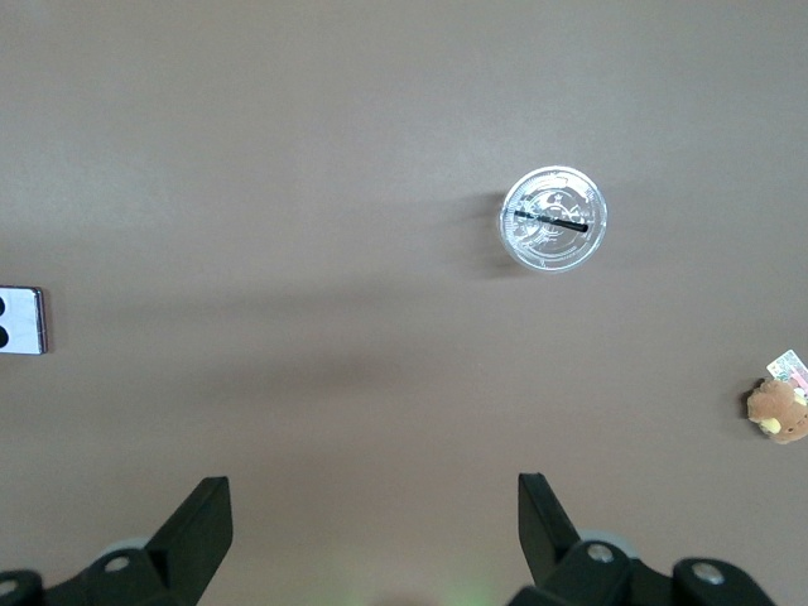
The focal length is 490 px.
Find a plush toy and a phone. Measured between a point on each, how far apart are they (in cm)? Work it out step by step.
Plush toy: at (779, 408), depth ≈ 58.6 cm
Phone: at (22, 320), depth ≈ 61.0 cm
Difference across the image ≈ 94.2 cm
Depth difference = 61.0 - 58.6 = 2.4 cm
Distance = sqrt(difference across the image^2 + depth difference^2) = sqrt(94.2^2 + 2.4^2) = 94.2 cm
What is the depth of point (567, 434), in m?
0.634
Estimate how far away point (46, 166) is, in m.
0.592
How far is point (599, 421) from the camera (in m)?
0.630
